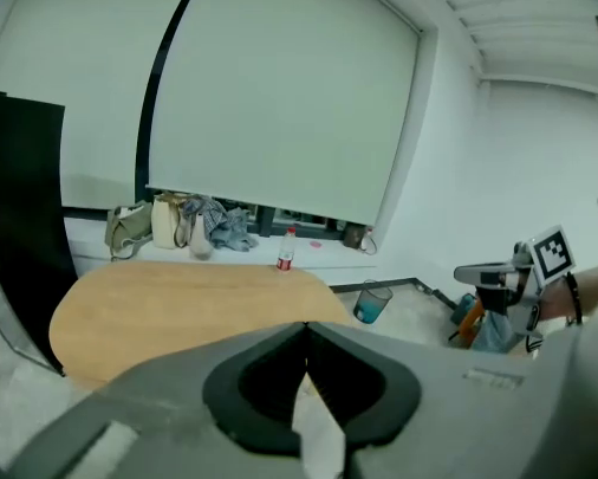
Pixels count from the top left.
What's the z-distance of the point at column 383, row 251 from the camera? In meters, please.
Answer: 1.45 m
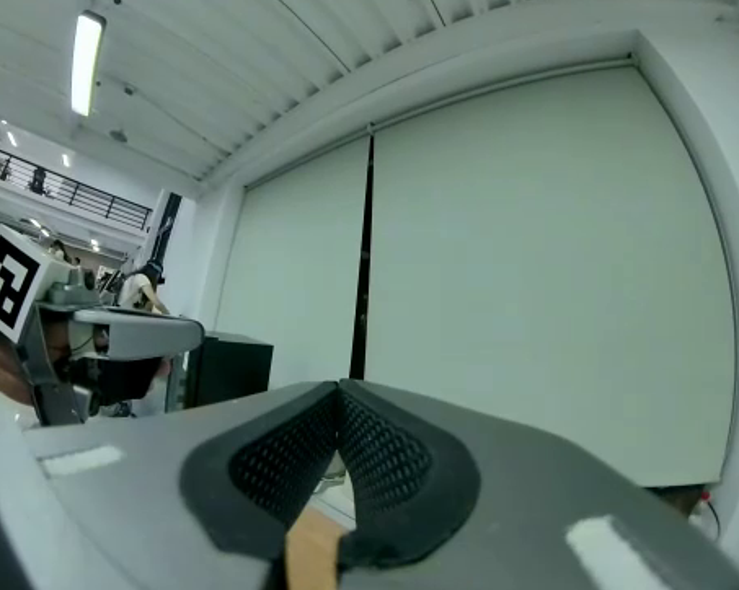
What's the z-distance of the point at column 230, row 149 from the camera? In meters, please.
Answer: 2.24 m
